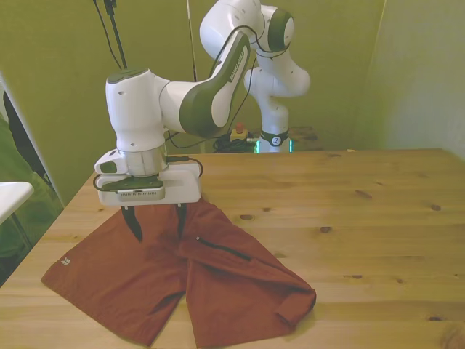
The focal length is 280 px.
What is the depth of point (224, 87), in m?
0.51
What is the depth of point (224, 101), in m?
0.51
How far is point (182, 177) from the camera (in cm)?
54.0
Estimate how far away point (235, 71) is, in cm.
55.0
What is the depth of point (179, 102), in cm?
49.3
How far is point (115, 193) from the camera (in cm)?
55.2
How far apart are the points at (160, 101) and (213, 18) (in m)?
0.23
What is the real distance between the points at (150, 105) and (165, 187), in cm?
16.2
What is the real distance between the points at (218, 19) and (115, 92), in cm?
29.2
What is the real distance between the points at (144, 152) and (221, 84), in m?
0.18
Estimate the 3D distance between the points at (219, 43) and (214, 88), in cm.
14.8
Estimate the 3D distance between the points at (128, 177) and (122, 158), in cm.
5.0
